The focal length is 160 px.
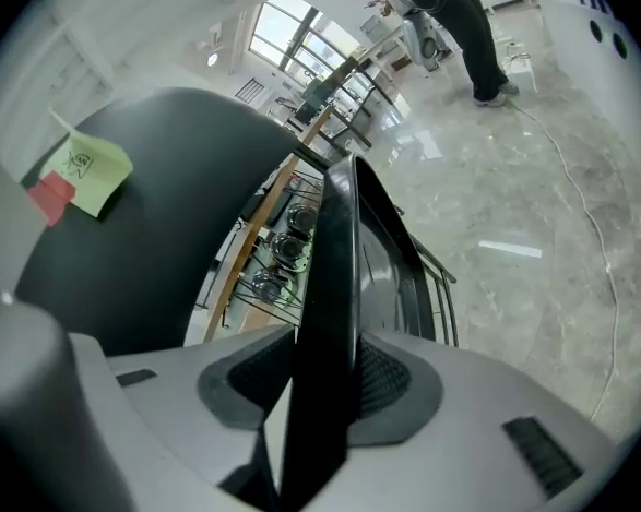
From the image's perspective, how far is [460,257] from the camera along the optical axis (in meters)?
0.621

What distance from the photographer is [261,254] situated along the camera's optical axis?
6.580ft

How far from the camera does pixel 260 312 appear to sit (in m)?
1.778

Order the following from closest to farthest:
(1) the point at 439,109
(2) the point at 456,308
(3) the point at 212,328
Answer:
(3) the point at 212,328, (2) the point at 456,308, (1) the point at 439,109

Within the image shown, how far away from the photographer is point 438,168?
857mm

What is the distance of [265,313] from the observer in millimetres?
1811

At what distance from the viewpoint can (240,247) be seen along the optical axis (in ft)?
1.636

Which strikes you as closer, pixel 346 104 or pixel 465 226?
pixel 465 226

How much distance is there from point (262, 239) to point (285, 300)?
815 millimetres

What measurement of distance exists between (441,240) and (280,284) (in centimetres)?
129.6

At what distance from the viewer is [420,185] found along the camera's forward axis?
936 mm

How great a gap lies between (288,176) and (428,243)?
0.749 meters

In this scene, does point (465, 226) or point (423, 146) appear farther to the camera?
point (423, 146)

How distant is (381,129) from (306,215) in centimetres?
144.8

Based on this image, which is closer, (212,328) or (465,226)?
(212,328)

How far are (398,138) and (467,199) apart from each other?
1.089 metres

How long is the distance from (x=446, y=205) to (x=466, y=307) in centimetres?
53.7

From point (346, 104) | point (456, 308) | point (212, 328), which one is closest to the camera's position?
point (212, 328)

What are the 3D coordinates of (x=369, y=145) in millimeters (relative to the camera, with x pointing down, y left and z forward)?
(-1239, -562, 1603)

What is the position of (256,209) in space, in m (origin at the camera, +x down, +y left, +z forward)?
(-0.185, 0.256, 0.614)

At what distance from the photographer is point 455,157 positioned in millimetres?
764

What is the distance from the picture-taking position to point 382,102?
194.7 centimetres

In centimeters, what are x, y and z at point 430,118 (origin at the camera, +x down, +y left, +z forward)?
(-121.1, -99.8, 103.4)
